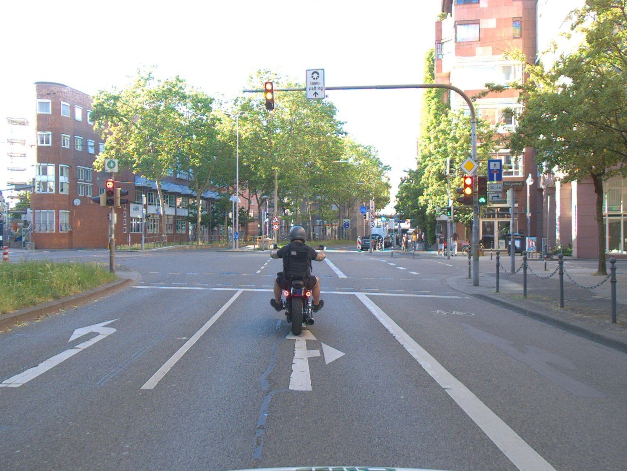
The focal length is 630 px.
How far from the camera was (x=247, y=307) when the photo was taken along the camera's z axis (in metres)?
12.8

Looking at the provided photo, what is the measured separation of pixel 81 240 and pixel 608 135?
68156 mm

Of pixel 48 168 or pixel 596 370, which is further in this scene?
pixel 48 168

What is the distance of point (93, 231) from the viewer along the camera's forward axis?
3040 inches

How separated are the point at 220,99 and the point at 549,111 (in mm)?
60359

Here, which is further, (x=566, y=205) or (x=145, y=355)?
(x=566, y=205)

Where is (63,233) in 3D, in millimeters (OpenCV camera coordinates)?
(-28107, -244, 70991)

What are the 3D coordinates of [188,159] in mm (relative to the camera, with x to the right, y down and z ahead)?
(-13447, -7832, 68001)

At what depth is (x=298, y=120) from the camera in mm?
60125

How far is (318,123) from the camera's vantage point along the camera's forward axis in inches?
2335

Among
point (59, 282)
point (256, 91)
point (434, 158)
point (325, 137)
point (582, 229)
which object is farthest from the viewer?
point (325, 137)

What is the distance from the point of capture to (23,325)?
10.2 m

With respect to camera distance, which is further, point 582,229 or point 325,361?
point 582,229

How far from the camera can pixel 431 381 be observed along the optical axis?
6.73 meters

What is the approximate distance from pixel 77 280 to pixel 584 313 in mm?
10750

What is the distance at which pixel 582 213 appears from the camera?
3889cm

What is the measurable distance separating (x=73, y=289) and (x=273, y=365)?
26.4 ft

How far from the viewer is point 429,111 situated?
62.2m

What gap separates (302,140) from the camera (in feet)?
187

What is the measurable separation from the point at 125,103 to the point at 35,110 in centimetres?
1409

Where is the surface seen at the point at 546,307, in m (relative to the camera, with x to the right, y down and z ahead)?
(4.65, 1.37, 12.62)

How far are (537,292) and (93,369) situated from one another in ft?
35.9

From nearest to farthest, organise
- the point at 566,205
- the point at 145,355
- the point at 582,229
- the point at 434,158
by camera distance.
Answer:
the point at 145,355 < the point at 582,229 < the point at 566,205 < the point at 434,158
